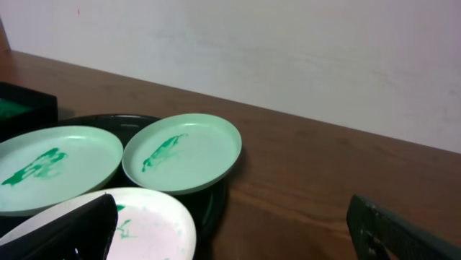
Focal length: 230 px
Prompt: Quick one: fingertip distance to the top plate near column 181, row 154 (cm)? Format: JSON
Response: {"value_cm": 29.0}

